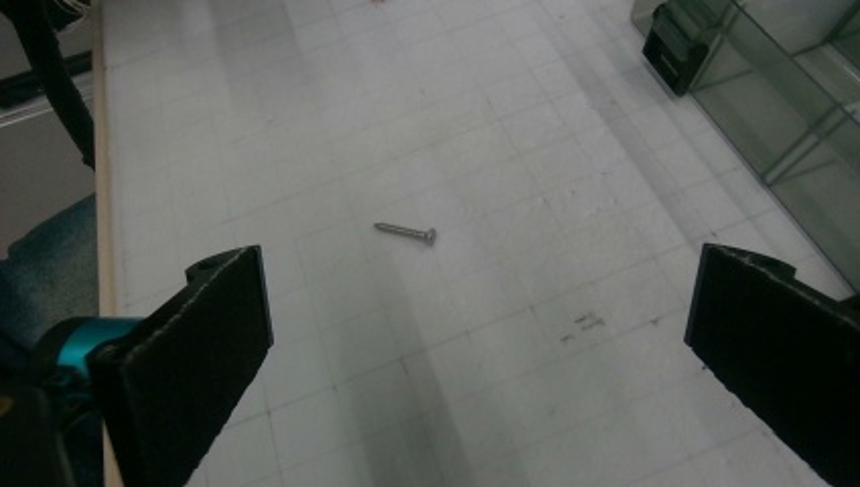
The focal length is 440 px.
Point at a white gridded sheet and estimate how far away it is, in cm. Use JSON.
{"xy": [487, 305], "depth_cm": 15.5}
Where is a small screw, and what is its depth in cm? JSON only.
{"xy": [406, 234], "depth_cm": 17.0}
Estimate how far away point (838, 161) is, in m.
0.129
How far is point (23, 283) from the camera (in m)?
0.266
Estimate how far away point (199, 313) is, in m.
0.070
